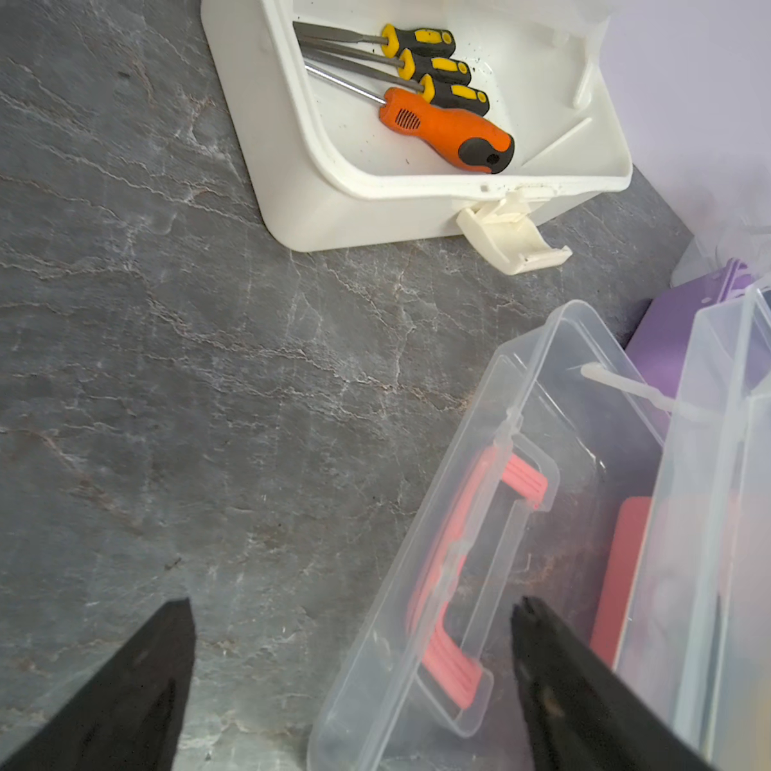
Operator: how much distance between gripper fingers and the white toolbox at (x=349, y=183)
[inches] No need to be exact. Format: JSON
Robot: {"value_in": 6}
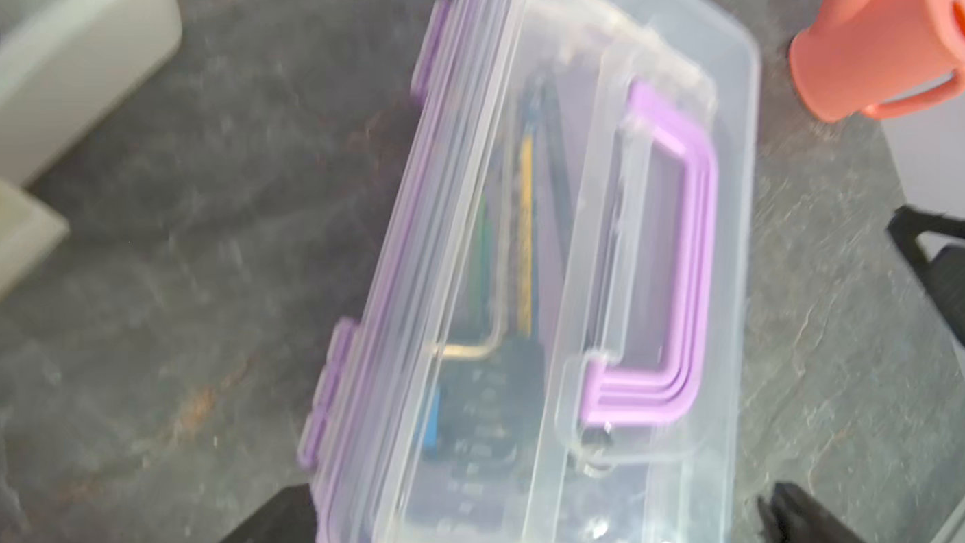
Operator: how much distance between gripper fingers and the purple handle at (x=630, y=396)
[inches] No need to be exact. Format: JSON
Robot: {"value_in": 3}
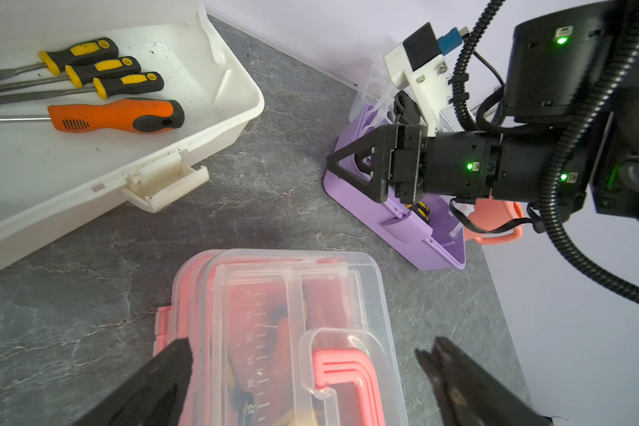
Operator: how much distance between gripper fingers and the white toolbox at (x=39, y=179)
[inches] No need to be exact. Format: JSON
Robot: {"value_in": 10}
